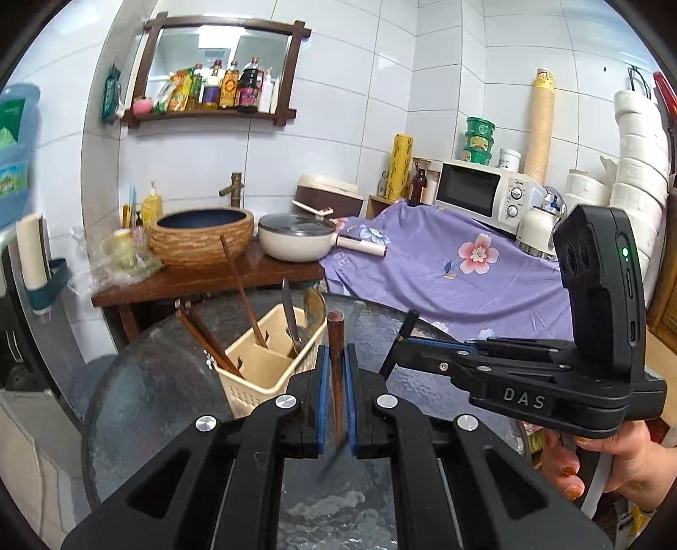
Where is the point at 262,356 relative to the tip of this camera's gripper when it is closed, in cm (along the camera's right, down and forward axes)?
(-8.6, 4.7, 15.0)

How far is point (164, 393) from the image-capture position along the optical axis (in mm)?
336

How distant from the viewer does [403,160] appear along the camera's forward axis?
47.23 inches

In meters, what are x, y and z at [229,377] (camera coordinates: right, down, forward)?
(-0.106, 0.090, 0.225)

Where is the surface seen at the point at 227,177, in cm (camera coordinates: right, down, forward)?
(-49.1, -47.7, 101.1)

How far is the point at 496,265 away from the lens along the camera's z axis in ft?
2.656

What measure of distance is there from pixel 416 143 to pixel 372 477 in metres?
1.526

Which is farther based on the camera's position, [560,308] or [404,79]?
[404,79]

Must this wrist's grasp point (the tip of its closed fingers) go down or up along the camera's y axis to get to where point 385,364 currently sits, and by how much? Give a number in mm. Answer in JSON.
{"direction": "down", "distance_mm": 25}

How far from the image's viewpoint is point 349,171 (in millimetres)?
1302

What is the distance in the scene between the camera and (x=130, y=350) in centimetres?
39.3

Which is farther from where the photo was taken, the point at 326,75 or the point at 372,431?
the point at 326,75

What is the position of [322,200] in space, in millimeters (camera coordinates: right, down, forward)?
(-65, -347, 1033)

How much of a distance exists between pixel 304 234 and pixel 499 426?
0.750 meters

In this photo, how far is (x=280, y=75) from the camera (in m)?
0.878

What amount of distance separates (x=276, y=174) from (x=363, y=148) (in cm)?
50.9

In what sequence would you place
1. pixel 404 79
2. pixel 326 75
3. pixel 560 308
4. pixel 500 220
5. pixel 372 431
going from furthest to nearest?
pixel 404 79, pixel 326 75, pixel 500 220, pixel 560 308, pixel 372 431

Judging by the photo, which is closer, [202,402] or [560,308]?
[202,402]

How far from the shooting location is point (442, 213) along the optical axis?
105.6 centimetres

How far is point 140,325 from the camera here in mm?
695

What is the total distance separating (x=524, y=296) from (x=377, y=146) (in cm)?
109.7

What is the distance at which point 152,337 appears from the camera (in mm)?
447

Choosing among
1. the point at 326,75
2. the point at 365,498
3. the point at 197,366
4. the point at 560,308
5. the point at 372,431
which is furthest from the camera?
the point at 326,75

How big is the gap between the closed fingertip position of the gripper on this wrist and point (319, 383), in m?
0.045

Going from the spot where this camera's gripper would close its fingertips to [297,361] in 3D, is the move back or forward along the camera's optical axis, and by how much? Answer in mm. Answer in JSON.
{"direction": "forward", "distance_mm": 122}

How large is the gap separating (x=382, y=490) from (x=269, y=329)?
26.6 centimetres

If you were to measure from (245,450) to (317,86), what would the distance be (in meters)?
1.382
